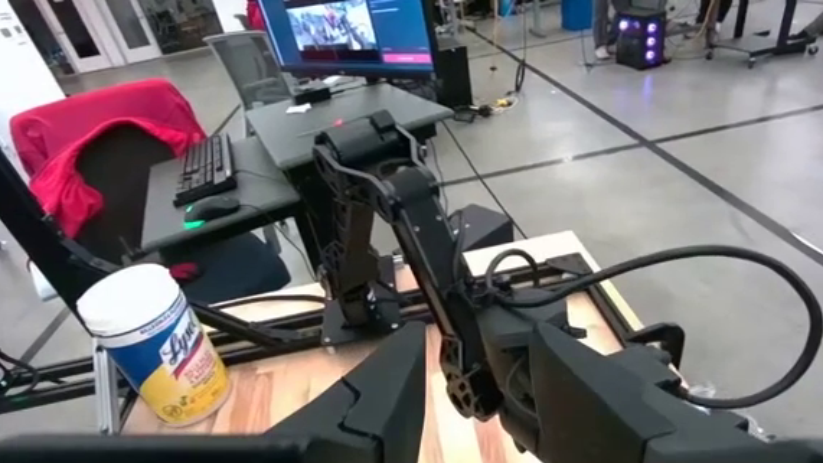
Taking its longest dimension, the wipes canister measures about 22.6cm.
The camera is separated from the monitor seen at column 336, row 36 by 110.8cm.
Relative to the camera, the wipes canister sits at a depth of 55.7cm.
